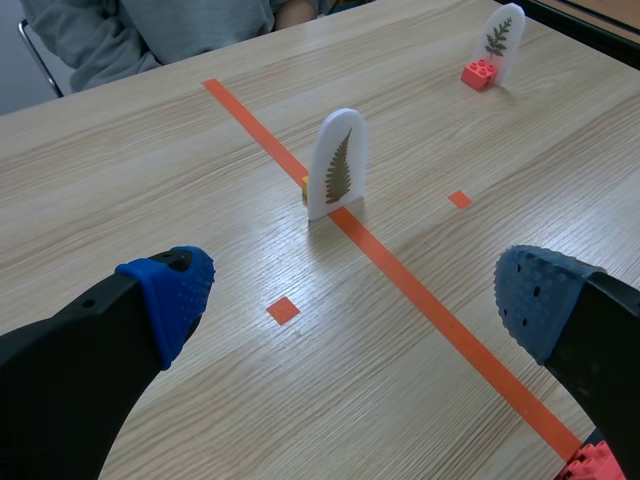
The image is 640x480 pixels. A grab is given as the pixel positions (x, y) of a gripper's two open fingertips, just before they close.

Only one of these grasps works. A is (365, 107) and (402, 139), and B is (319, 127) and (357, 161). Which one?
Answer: B

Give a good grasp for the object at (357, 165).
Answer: [[289, 161], [382, 126]]

